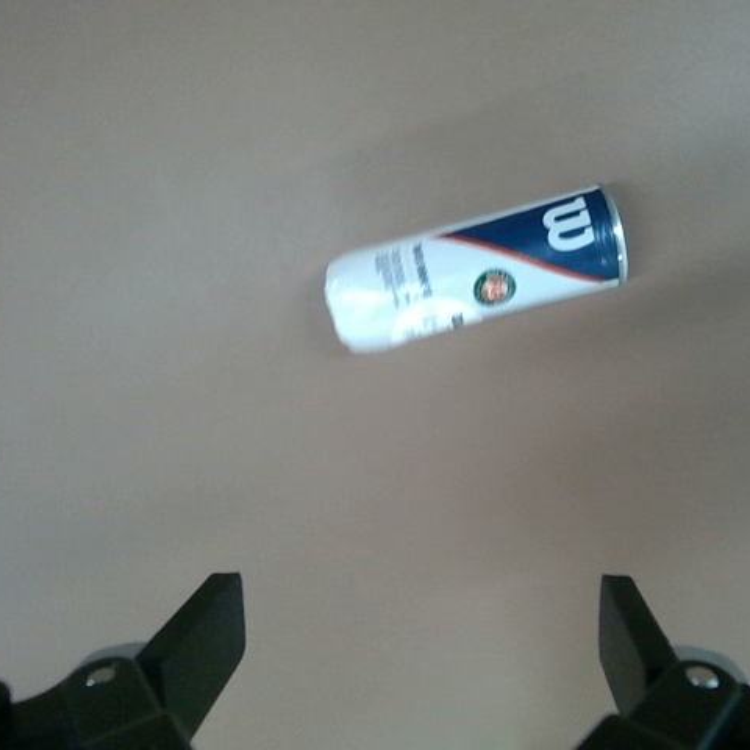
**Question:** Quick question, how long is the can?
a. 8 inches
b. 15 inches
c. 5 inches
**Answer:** a

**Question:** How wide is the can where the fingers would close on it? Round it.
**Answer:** 3 inches

